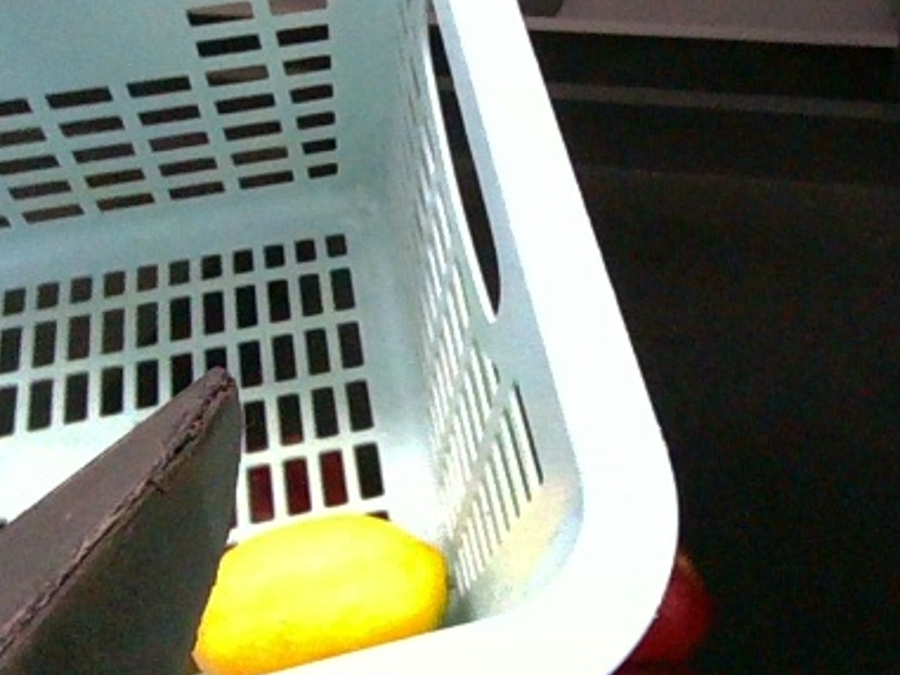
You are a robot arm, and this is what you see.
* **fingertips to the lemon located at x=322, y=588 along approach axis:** 11.3 cm
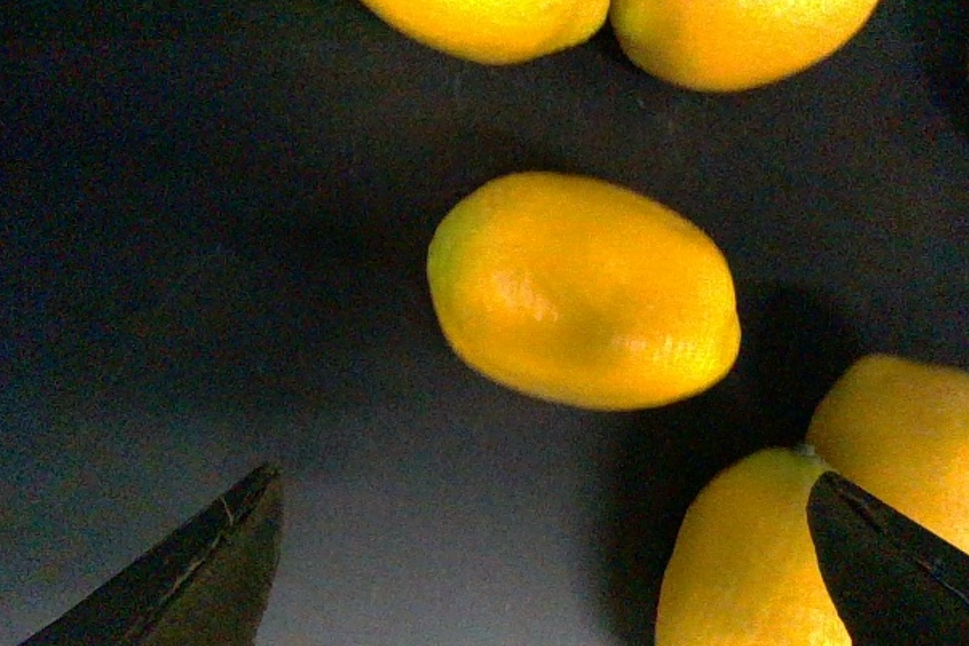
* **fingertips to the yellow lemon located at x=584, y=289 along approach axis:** 5.2 cm
